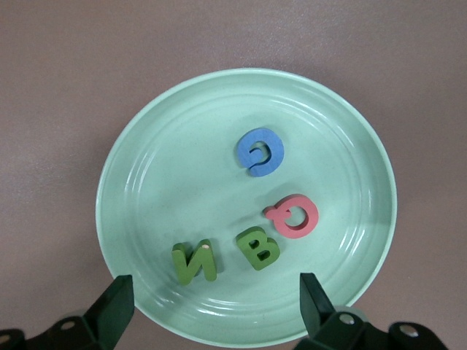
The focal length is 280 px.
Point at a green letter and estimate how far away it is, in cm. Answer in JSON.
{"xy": [258, 248], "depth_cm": 20.8}
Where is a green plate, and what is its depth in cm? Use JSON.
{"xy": [176, 185], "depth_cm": 19.9}
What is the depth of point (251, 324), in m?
0.216
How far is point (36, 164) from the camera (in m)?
0.194
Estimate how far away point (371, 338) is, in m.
0.098
